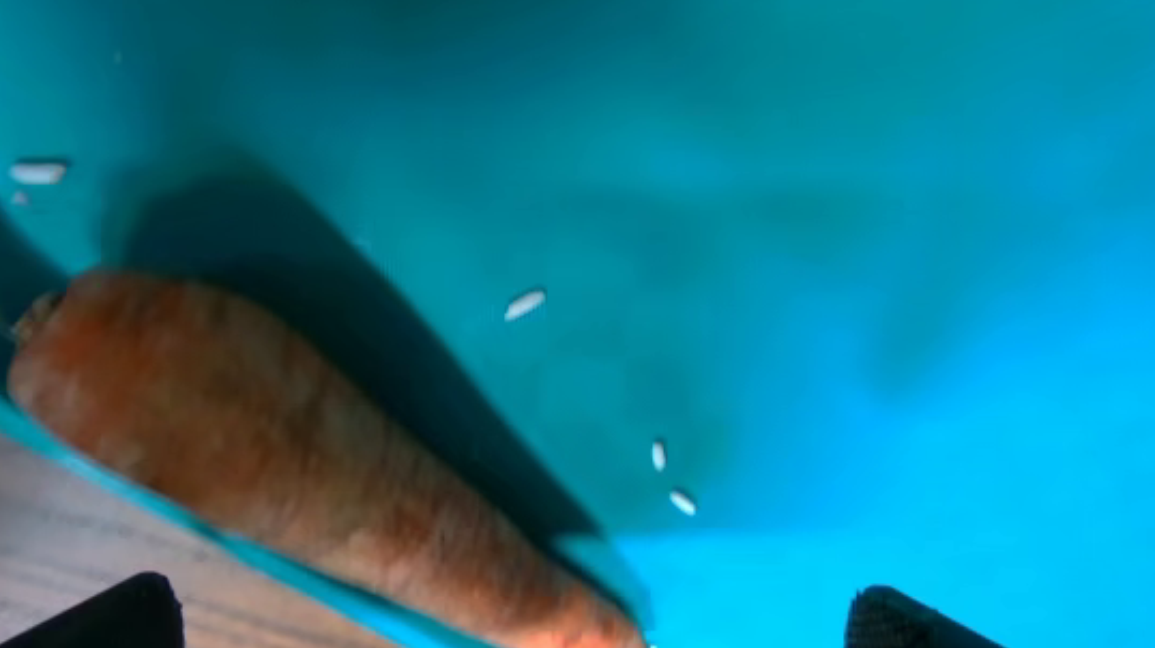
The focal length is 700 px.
<question>What's the minimum gripper opening that fits around the carrot?</question>
<answer>approx. 2.3 cm</answer>
<question>How far is the carrot from where the picture was taken?</question>
<answer>approx. 8.0 cm</answer>
<question>Guess how far the teal tray is from the lens.</question>
<answer>approx. 9.5 cm</answer>
